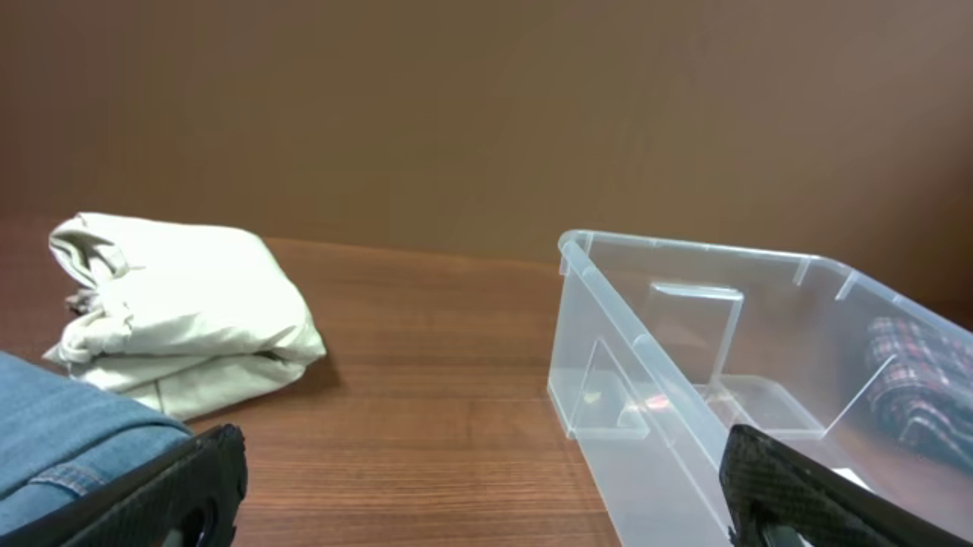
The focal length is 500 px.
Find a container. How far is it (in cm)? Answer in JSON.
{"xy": [715, 339], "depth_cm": 44.1}
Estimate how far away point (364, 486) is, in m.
0.30
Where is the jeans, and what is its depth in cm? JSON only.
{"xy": [79, 433], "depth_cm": 24.0}
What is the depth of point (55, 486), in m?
0.21
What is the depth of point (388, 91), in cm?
53.4
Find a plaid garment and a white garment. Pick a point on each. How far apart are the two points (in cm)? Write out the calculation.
Plaid garment: at (920, 392), depth ≈ 34.7 cm
White garment: at (193, 335), depth ≈ 31.4 cm
Gap in the image plane ≈ 49.8 cm
Depth gap = 34.7 - 31.4 = 3.3 cm
Straight-line distance = sqrt(gap in the image plane^2 + depth gap^2) = sqrt(49.8^2 + 3.3^2) = 49.9 cm
